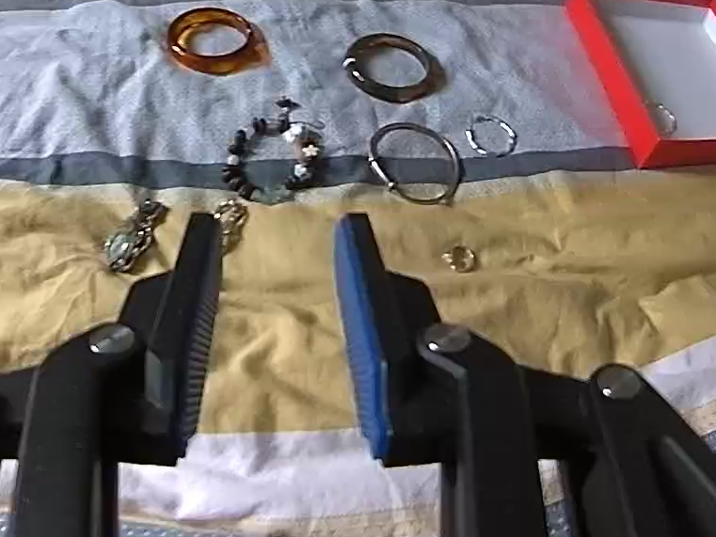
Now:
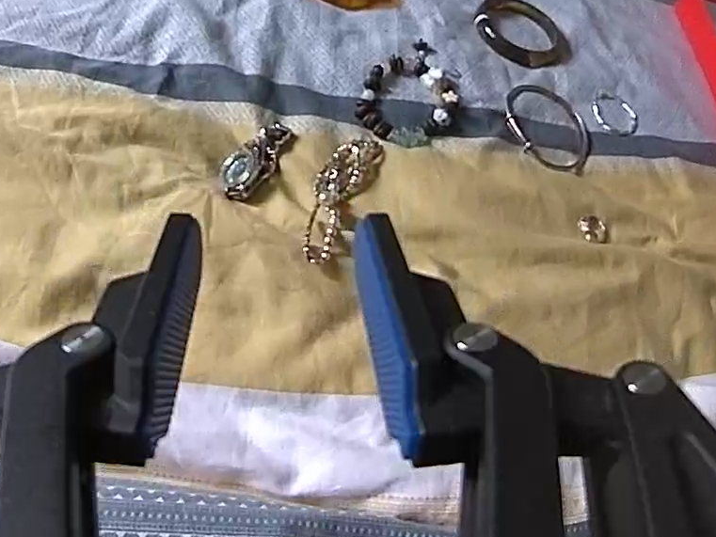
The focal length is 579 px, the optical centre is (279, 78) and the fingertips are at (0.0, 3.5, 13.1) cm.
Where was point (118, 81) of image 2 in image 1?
[16, 176]
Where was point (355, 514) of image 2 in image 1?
[225, 536]
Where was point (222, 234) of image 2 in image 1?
[105, 305]
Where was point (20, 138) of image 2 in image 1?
out of view
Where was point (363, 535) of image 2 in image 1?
out of view
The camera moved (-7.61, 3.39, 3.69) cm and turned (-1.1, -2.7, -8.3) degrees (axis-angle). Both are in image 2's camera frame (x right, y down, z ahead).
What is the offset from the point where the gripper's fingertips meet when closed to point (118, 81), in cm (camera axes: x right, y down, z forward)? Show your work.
Match in image 1: (16, 176)
Lens distortion: too large to triangulate
Depth by eye ≈ 34.6 cm
Right of the camera ≈ -9.9 cm
Down from the camera ≈ 0.2 cm
Offset = (right, down, depth) − fingertips = (-9.9, 0.2, 34.6) − (0.0, 3.5, 13.1) = (-9.9, -3.3, 21.5) cm
Between the fingers? no
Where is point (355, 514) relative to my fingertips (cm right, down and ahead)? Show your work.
Match in image 1: (225, 536)
Lens distortion: too large to triangulate
Depth by eye ≈ 18.1 cm
Right of the camera ≈ 3.0 cm
Down from the camera ≈ 17.4 cm
Offset = (right, down, depth) − fingertips = (3.0, 17.4, 18.1) − (0.0, 3.5, 13.1) = (3.0, 13.9, 5.0) cm
Between the fingers? no
